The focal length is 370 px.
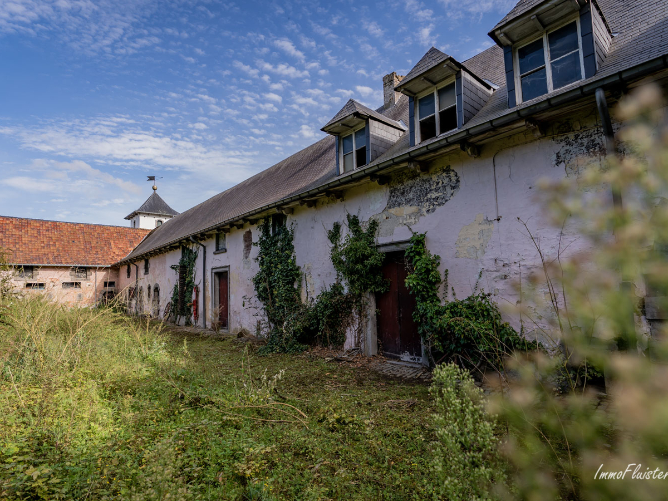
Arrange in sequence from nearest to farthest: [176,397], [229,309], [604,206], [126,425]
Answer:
[604,206], [126,425], [176,397], [229,309]

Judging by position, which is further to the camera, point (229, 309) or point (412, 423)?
point (229, 309)

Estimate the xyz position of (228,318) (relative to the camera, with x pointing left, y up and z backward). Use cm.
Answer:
(366, -235, -1278)

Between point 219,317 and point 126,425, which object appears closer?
point 126,425

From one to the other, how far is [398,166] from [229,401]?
16.6ft

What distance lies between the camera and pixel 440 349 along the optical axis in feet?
20.0

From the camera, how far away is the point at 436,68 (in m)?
6.85

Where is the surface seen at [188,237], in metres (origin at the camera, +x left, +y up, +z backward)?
(5.87, 0.51, -14.84)

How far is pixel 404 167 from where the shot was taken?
7240mm

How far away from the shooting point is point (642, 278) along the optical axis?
2.31 feet

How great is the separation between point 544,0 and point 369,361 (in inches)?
271

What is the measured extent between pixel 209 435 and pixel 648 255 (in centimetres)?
428

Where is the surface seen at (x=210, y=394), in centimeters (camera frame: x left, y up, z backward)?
(173, -203, -517)

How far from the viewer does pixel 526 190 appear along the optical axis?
5.66 meters

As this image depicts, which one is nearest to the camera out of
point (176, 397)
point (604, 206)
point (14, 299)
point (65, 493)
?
point (604, 206)

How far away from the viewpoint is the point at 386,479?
124 inches

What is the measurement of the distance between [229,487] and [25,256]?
82.2 ft

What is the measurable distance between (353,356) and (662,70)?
6671 mm

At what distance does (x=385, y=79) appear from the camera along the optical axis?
12212 mm

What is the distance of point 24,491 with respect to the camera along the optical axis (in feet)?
9.33

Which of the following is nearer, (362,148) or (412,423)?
(412,423)

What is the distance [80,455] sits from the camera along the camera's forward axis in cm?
344

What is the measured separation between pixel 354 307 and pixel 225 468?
529cm
